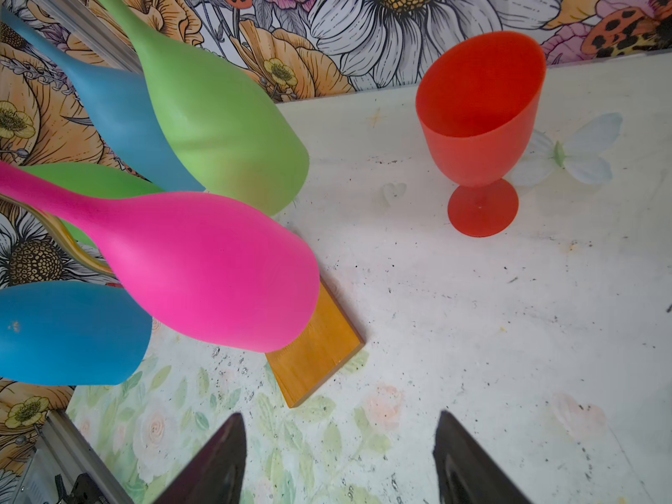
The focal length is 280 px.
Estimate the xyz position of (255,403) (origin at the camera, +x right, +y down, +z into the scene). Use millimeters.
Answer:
(-112, 198, 388)

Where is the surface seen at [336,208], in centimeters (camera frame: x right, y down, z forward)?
(0.1, -6.1, 43.1)

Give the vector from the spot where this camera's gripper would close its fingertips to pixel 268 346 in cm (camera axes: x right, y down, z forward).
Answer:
(-4.6, 0.3, 8.9)

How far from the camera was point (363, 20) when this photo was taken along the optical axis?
0.408m

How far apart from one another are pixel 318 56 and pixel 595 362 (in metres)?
0.530

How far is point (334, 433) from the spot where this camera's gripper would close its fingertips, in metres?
0.275

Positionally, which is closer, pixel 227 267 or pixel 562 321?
pixel 227 267

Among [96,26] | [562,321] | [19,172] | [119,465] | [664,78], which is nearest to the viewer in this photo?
[19,172]

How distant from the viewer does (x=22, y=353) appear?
200 millimetres

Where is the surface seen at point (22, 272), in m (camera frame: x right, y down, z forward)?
(-0.590, 0.037, 0.539)

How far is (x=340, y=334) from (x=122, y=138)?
27.9 cm

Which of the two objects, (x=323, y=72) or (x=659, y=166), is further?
(x=323, y=72)

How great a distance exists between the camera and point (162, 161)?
0.267 m

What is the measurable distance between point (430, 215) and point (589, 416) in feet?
0.769

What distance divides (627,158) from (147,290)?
1.373 ft

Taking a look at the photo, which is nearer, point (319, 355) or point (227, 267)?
point (227, 267)

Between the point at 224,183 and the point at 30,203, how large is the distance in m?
0.107

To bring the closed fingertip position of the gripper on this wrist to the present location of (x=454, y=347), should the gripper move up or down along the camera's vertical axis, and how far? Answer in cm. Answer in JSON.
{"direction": "down", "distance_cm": 4.2}

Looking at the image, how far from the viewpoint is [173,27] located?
53.4 centimetres

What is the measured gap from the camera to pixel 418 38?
0.402 meters

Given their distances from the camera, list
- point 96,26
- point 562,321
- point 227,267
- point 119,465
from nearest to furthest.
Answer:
point 227,267
point 562,321
point 119,465
point 96,26

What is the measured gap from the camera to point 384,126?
17.32 inches

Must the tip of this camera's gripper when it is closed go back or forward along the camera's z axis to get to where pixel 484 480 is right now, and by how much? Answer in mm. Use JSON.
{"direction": "back", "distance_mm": 31}

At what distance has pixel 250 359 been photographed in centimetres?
41.5

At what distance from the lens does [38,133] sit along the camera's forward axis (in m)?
0.548

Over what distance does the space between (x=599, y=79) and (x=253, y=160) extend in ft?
1.281

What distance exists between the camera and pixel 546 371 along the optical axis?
0.256 metres
